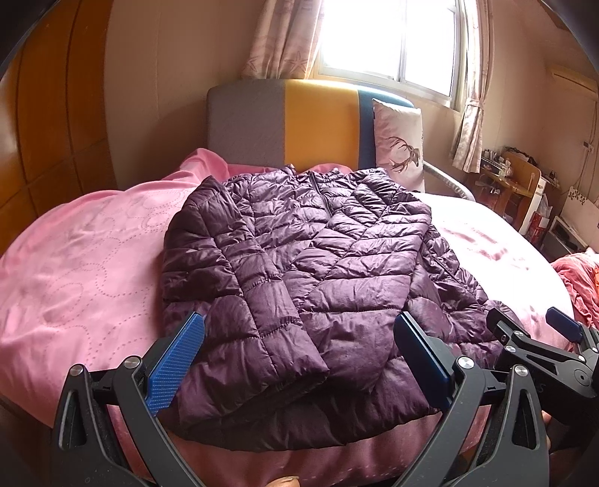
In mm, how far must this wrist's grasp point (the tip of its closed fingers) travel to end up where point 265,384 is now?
51

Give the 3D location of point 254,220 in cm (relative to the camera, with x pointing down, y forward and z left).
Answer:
(-5.0, 38.3, 7.6)

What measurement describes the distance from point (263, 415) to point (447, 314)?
0.223m

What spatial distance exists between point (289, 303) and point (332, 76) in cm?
146.2

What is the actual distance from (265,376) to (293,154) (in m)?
1.087

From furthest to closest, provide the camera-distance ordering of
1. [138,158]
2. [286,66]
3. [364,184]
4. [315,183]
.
[138,158], [286,66], [315,183], [364,184]

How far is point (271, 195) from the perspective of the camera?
1.488 feet

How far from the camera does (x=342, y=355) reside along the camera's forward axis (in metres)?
0.147

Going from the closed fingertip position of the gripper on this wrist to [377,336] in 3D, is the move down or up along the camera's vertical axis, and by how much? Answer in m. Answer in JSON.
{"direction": "down", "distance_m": 0.029}

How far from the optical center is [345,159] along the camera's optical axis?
3.652 ft

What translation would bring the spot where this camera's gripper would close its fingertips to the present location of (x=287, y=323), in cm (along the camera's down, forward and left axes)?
(1.6, 2.5, 0.8)

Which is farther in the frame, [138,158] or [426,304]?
[138,158]

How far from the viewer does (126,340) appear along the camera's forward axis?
0.195 metres

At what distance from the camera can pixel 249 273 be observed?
0.212 metres

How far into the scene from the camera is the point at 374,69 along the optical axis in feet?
3.793

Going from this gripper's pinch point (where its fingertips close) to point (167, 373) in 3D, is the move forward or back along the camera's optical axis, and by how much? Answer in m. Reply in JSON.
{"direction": "back", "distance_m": 0.059}

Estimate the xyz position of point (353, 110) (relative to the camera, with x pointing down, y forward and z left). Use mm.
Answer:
(-722, 1013, -279)

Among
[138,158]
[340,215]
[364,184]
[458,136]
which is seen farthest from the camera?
[458,136]

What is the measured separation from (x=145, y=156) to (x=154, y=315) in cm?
142.4

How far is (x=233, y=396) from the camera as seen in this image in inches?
4.78

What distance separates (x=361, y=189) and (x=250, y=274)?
1.017 feet

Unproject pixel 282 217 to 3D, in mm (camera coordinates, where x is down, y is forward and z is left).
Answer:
(-55, 384, 29)

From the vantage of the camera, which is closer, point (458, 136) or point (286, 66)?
point (286, 66)

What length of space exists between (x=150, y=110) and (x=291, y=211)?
134.7cm

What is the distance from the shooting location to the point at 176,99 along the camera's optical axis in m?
1.012

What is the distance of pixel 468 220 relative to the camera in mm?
503
